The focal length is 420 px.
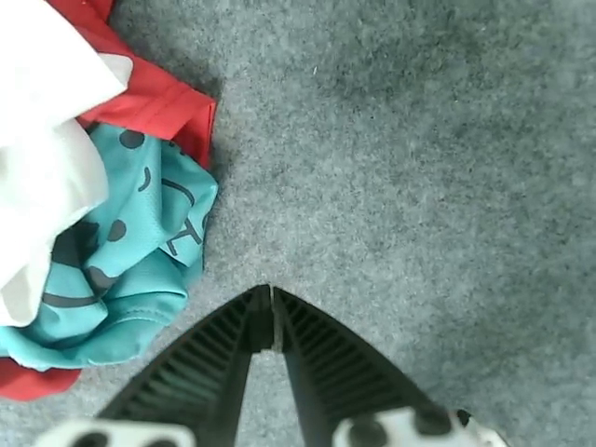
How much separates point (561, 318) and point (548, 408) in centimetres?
5.8

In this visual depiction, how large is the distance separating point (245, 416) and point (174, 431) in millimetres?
196

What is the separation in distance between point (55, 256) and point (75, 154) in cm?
4.3

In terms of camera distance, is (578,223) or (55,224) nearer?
(55,224)

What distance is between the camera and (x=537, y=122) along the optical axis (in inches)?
7.95

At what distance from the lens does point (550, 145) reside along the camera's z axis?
0.20 m

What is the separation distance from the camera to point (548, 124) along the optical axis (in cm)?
20.2

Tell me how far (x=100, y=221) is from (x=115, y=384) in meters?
0.12

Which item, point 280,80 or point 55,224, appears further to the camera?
point 280,80

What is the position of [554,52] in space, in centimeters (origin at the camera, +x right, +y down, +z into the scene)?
(11.9, -7.9, 19.3)

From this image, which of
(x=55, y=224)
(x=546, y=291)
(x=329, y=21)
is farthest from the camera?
(x=546, y=291)

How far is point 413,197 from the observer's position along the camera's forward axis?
214 millimetres

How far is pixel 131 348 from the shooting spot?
0.19 meters

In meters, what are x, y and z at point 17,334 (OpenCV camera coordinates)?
(-0.109, 0.043, 0.164)

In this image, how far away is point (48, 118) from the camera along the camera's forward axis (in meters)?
0.15

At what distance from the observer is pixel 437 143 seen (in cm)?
20.7

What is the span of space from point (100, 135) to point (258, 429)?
0.19 m

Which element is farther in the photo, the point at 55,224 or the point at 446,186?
the point at 446,186

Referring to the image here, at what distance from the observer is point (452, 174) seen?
21.1 cm

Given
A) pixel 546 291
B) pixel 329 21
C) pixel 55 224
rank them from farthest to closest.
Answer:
1. pixel 546 291
2. pixel 329 21
3. pixel 55 224

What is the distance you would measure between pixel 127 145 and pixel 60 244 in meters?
0.05

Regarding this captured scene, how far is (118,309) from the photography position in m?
0.19

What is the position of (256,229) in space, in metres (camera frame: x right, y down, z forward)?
(-0.021, 0.003, 0.222)
